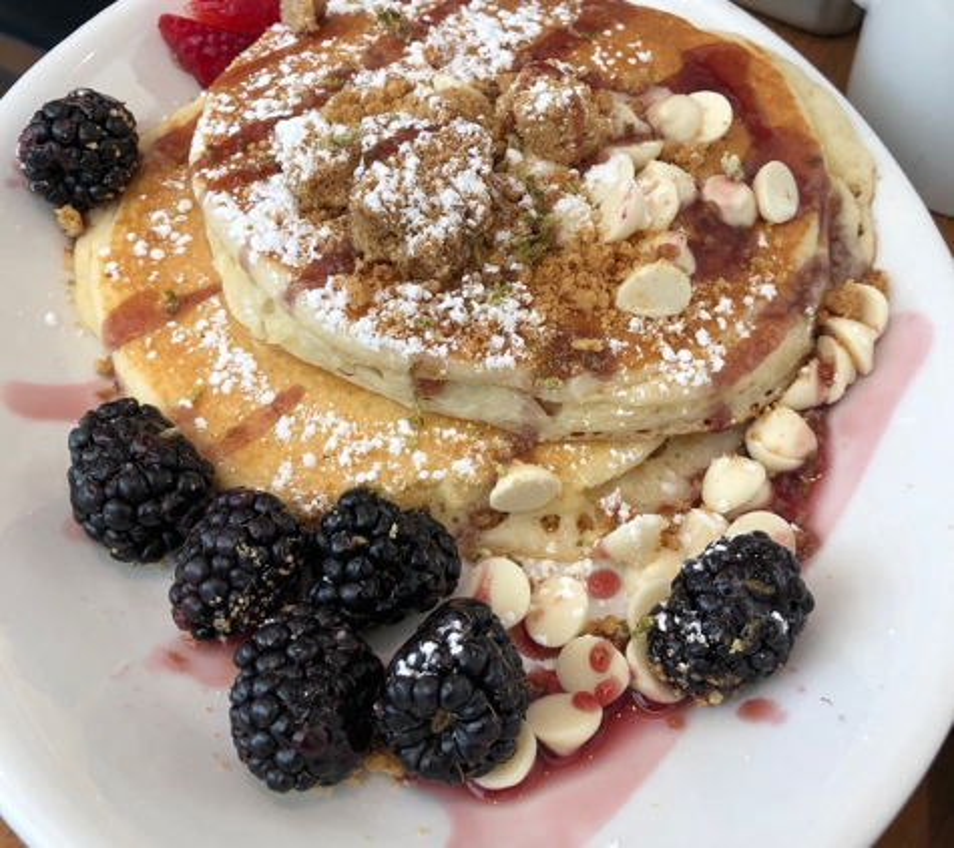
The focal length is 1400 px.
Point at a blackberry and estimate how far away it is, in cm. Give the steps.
Location: (454, 696)
Endpoints: (434, 780), (477, 601)
Apparent span = √((477 - 434)² + (780 - 601)²) = 184 px
True span ≈ 2.6 cm
Distance = focal length × true span / apparent span = 1400 × 2.6 / 184 = 19.8 cm
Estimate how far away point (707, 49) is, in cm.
27.0
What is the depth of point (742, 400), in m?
0.239
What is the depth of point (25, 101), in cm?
26.4
